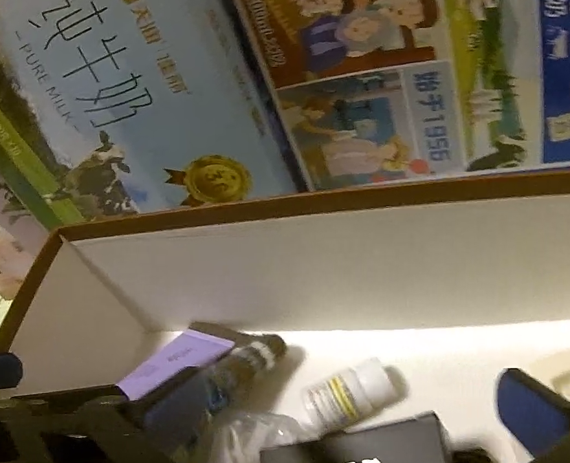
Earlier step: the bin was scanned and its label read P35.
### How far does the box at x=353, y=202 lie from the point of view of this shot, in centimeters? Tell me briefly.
That's 21.4cm.

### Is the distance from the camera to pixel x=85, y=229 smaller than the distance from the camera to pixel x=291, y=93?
Yes.

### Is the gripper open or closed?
It looks open

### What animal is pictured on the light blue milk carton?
A black-and-white cow

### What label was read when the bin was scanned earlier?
The bin's label read P35.

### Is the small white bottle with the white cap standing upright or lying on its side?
The small white bottle is lying on its side.

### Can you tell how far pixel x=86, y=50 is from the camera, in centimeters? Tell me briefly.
26.0cm, roughly.

